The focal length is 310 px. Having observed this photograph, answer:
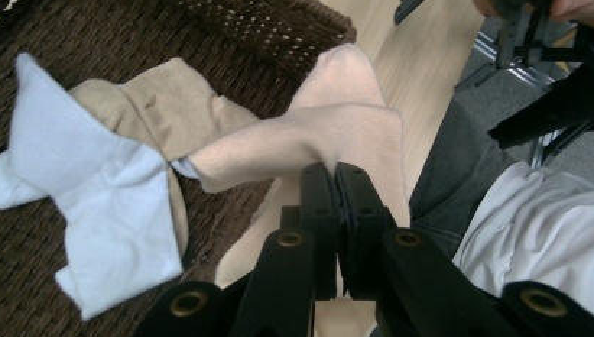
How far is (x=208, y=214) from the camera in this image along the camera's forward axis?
11.27 inches

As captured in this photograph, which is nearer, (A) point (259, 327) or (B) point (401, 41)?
(A) point (259, 327)

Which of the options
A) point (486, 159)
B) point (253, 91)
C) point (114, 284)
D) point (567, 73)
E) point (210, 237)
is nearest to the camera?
point (114, 284)

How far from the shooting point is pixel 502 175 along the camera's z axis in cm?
44.1

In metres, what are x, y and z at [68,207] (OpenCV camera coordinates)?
(-0.182, 0.031, 0.250)

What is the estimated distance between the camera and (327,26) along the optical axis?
221mm

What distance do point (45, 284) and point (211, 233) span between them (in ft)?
0.432

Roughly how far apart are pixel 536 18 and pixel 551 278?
265 millimetres

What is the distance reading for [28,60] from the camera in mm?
236

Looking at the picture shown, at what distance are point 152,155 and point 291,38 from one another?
0.150 m

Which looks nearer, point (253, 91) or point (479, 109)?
point (253, 91)

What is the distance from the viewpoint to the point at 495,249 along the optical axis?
14.80 inches

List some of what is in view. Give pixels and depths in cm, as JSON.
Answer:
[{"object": "basket", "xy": [283, 23], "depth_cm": 24.5}]

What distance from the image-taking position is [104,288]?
244 mm

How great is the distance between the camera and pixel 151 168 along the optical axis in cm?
26.2

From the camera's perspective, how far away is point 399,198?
5.17 inches

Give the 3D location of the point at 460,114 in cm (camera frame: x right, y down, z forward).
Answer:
(23.3, -7.6, 44.4)

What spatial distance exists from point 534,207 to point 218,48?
42.6 cm
